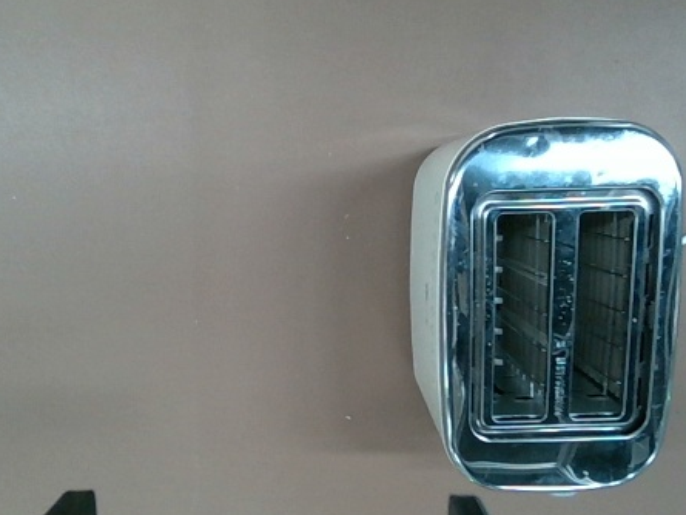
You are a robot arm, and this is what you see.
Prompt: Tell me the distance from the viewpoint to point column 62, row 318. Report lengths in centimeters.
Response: 56.6 cm

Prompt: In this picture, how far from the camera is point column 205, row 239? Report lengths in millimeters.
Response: 561 mm

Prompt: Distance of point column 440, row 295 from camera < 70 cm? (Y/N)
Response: Y

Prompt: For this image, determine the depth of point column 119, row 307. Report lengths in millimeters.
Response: 566 mm

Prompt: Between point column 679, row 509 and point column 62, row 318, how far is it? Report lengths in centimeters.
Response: 64.6 cm

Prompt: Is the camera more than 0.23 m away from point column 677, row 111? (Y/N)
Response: Y

